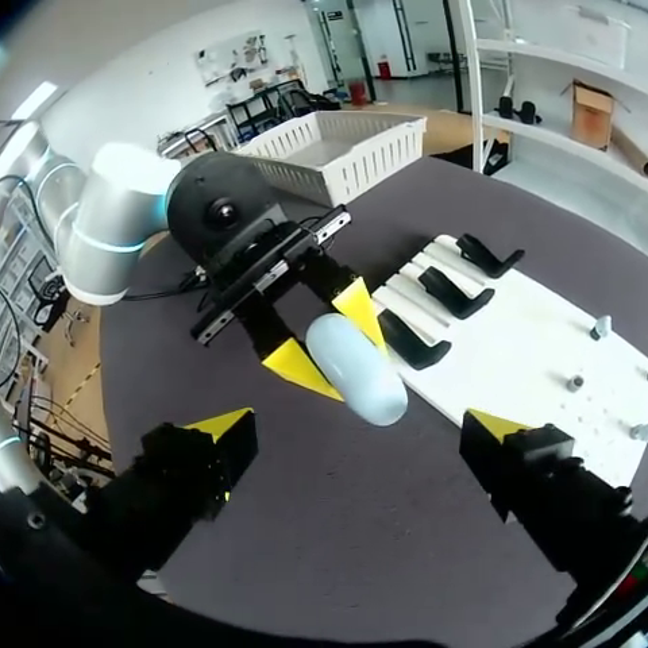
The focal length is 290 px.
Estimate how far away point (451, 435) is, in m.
0.193
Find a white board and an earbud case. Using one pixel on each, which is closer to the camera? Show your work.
White board: pixel (532, 339), depth ~ 21.4 cm
Earbud case: pixel (354, 369), depth ~ 10.5 cm
Comparison: 10.5 < 21.4
Closer: earbud case
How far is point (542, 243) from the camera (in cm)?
28.6
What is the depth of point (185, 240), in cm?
14.6
